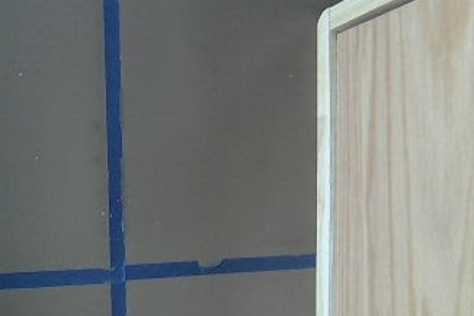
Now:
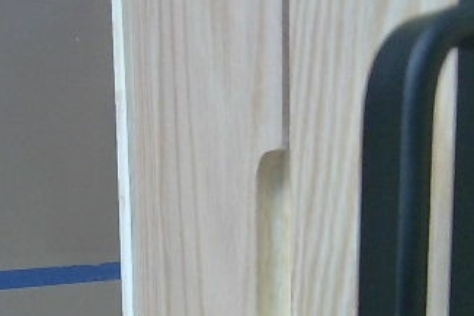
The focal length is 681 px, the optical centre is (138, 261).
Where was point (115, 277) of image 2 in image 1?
[311, 266]
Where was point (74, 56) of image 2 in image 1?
[288, 89]
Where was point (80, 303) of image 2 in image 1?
[285, 286]
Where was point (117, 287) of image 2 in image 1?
[312, 274]
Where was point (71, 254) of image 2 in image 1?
[280, 246]
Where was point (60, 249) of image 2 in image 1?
[272, 242]
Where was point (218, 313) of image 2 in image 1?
[430, 290]
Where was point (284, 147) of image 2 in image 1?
out of view
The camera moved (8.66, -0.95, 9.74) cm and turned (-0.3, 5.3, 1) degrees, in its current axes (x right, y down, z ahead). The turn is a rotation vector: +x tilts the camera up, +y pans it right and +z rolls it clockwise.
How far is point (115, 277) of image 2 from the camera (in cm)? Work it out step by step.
Same point in image 1: (311, 266)
Lens distortion: small
Corrected for the turn = (311, 266) rotated by (0.3, -5.3, -1) degrees = (245, 260)
Shift in x = 245 - 115 = 130 px
Pixels from centre = 245 - 138 = 107 px
Depth = (focal length * move right - pixels from centre * move ahead) / shift = (681 * 8.66 - 107 * 9.74) / 130 = (5897.46 - 1042.18) / 130 = 4855.28 / 130 = 37.3 cm
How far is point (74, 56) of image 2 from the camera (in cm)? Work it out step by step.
Same point in image 1: (288, 89)
Lens distortion: small
Corrected for the turn = (288, 89) rotated by (0.3, -5.3, -1) degrees = (220, 86)
Shift in x = 220 - 74 = 146 px
Pixels from centre = 220 - 138 = 82 px
Depth = (focal length * move right - pixels from centre * move ahead) / shift = (681 * 8.66 - 82 * 9.74) / 146 = (5897.46 - 798.68) / 146 = 5098.78 / 146 = 34.9 cm
